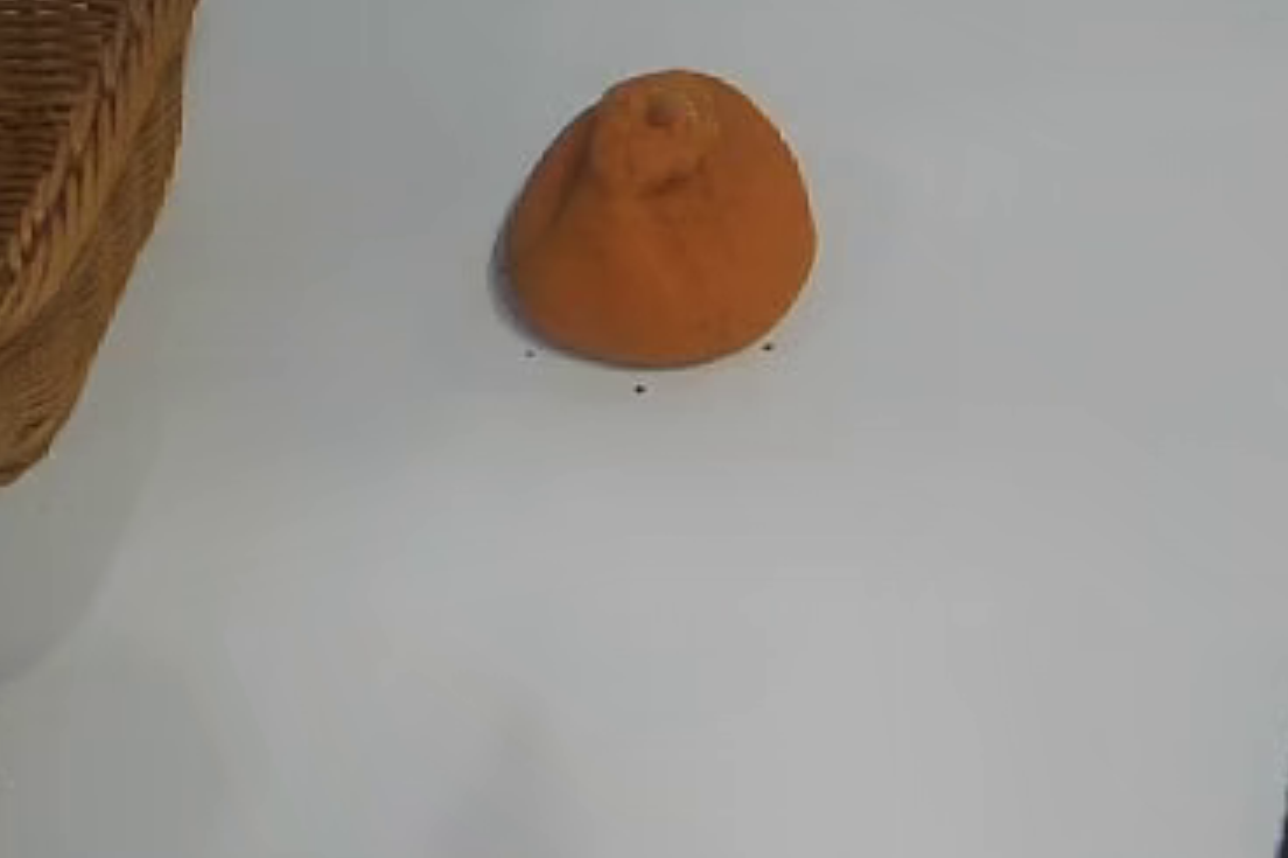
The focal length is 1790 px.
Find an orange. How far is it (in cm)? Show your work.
Location: (663, 225)
Endpoints: (550, 349), (775, 124)
Size in the image = √((775 − 550)² + (349 − 124)²) = 318 px
Real size ≈ 8.4 cm
Depth = focal length × real size ÷ size in the image = 1790 × 8.4 ÷ 318 = 47.3 cm
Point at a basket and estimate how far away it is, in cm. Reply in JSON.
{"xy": [75, 176], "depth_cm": 41.8}
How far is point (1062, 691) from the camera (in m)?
0.399
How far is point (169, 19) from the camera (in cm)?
46.1
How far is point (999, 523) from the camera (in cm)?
43.2
